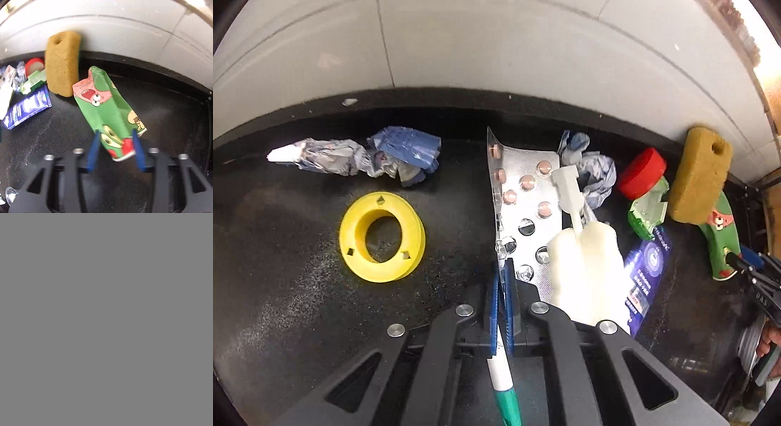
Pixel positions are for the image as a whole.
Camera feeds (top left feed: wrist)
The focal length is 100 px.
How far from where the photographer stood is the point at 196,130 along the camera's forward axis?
136 mm

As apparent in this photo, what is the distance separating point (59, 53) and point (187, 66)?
19.5 centimetres

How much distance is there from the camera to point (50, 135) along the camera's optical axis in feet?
0.458

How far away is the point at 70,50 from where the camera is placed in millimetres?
111

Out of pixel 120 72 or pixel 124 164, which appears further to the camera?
pixel 120 72

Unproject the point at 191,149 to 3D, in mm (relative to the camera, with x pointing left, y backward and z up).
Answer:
(-159, -126, -82)

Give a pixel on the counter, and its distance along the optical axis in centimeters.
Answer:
(165, 106), 15.1 centimeters

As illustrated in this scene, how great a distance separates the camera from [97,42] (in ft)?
0.420

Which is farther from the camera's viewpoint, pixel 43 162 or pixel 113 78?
pixel 113 78

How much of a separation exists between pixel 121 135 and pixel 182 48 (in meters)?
0.144

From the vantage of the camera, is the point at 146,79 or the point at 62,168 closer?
the point at 62,168

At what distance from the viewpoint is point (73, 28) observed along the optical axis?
0.107 m

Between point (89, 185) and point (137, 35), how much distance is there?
0.223m

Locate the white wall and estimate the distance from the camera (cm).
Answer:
(132,33), 10.2 cm

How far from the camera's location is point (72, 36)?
0.104 meters

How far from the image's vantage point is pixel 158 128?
14.1 centimetres

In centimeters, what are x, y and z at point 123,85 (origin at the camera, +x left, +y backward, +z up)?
(-2.8, -16.2, 3.5)

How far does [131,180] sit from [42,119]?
0.174 m

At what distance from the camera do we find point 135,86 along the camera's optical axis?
6.38 inches
